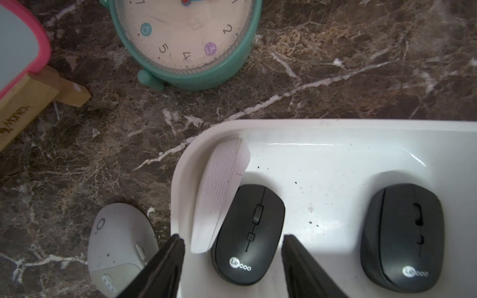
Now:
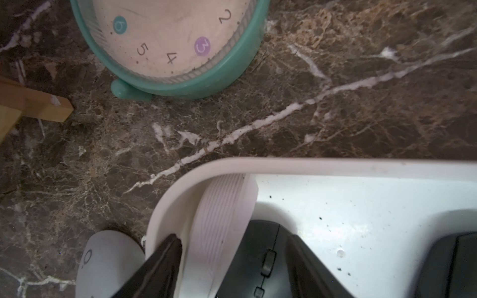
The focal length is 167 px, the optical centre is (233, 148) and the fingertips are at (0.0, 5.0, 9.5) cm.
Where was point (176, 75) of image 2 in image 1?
[191, 67]
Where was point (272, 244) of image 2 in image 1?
[260, 200]
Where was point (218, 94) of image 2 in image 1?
[218, 87]
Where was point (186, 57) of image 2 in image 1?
[198, 56]
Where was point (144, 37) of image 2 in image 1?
[166, 39]
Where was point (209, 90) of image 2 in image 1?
[213, 81]
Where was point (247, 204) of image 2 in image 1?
[244, 161]
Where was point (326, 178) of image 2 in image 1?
[299, 149]
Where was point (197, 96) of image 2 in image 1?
[202, 87]
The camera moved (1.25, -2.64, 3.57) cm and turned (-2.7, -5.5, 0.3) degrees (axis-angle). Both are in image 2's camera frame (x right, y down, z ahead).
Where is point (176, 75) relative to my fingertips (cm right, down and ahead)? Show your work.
Match in image 1: (191, 67)
Lens distortion: small
Corrected for the turn = (191, 67) rotated by (2.7, 5.5, -0.3) degrees = (206, 59)
Disparity in x = 206 - 176 = 30 px
Pixels from centre = 206 - 233 = -27 px
Depth = (focal length × move right - pixels from centre × move ahead) / disparity = (167 × 1.25 - (-27) × 3.57) / 30 = (208.75 - (-96.39)) / 30 = 305.14 / 30 = 10.2 cm
Right of the camera ≈ -3.5 cm
Down from the camera ≈ -4.2 cm
Offset = (right, down, depth) - fingertips = (-3.5, -4.2, 10.2) - (0.0, 5.0, 9.5) = (-3.5, -9.2, 0.7) cm
Would the fingertips close on that exact spot? no
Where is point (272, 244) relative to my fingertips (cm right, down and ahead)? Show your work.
Match in image 1: (260, 200)
Lens distortion: small
Corrected for the turn = (260, 200) rotated by (2.7, 5.5, -0.3) degrees = (277, 192)
Disparity in y = 192 - 244 = -52 px
Pixels from centre = 192 - 148 = 44 px
Depth = (focal length × move down - pixels from centre × move ahead) / disparity = (167 × (-2.64) - 44 × 3.57) / (-52) = (-440.88 - 157.08) / (-52) = -597.96 / (-52) = 11.5 cm
Right of the camera ≈ 2.7 cm
Down from the camera ≈ 6.2 cm
Offset = (right, down, depth) - fingertips = (2.7, 6.2, 11.5) - (0.0, 5.0, 9.5) = (2.7, 1.2, 2.0) cm
Would the fingertips close on that exact spot? no
